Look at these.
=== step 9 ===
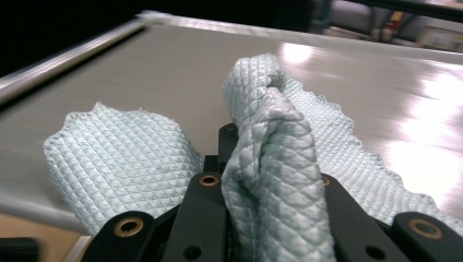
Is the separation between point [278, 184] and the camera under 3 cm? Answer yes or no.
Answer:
No
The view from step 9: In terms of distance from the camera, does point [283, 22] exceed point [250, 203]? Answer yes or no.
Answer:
Yes
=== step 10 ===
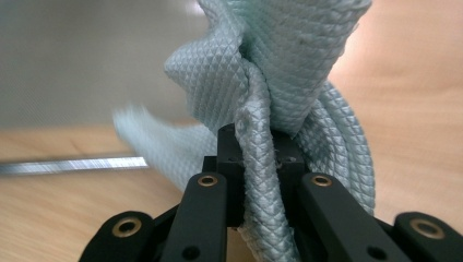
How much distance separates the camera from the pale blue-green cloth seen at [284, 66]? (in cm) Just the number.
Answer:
7.5
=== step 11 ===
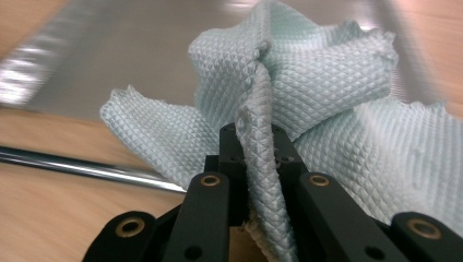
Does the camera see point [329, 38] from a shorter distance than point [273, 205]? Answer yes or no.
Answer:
No
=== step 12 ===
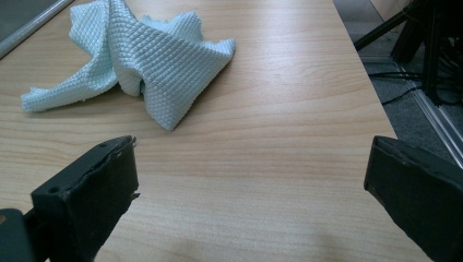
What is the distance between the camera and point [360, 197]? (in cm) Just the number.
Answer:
12.6
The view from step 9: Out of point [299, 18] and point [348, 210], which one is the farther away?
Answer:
point [299, 18]
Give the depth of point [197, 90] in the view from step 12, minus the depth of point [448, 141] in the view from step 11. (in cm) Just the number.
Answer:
6.2
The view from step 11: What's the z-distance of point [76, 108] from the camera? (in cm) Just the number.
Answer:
13.5
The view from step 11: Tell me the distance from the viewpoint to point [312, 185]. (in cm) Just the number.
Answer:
6.8
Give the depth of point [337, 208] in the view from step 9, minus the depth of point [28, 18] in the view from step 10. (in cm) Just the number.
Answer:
-15.4
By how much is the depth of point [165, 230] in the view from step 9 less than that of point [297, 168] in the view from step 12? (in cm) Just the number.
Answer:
7.0
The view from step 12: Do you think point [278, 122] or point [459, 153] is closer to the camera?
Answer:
point [278, 122]
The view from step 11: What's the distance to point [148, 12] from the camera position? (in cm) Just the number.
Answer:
19.2
